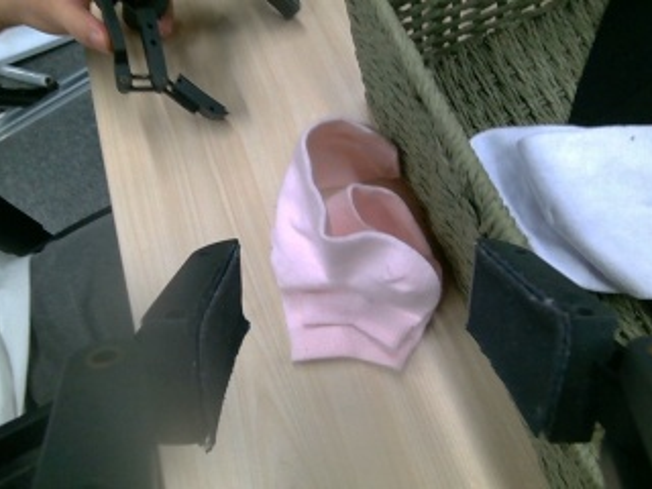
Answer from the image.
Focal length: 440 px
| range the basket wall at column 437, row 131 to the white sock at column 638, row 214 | 11.6 cm |
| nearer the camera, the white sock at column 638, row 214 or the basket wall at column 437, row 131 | the basket wall |
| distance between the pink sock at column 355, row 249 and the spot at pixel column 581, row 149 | 11.5 cm |
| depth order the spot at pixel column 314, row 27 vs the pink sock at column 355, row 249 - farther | the spot at pixel column 314, row 27 |
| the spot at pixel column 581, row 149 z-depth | 20.5 cm |
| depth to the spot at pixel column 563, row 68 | 25.9 cm |
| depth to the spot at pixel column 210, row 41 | 34.2 cm |
